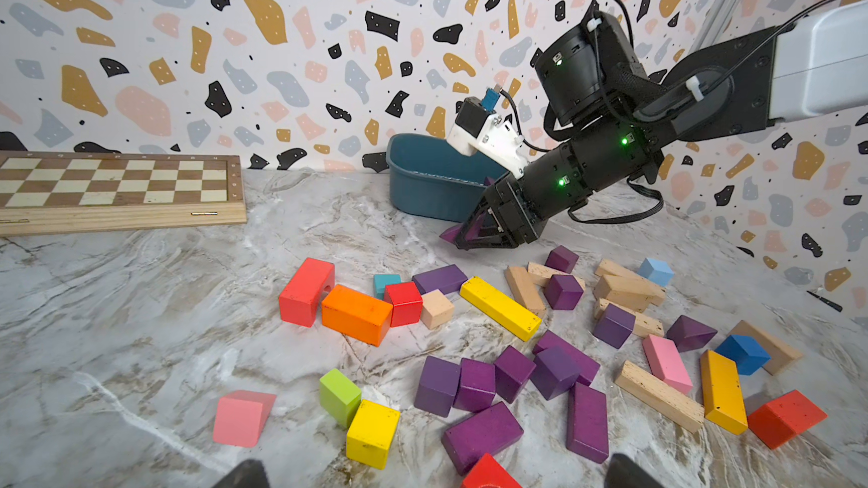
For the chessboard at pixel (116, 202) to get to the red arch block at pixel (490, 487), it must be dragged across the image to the right.
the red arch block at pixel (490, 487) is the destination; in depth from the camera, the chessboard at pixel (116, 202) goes closer
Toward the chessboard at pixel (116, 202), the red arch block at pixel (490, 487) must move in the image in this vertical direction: up.
